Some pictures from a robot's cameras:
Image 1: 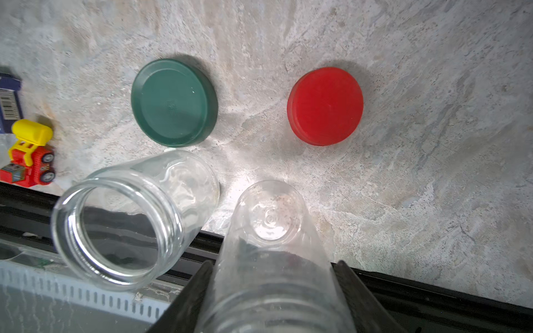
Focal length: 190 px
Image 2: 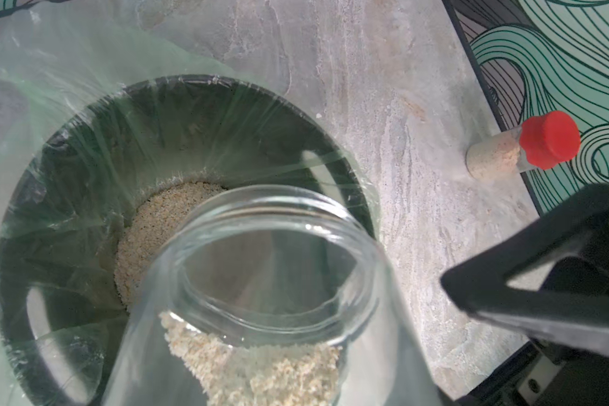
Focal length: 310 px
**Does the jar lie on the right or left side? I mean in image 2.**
Right

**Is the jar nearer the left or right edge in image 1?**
Left

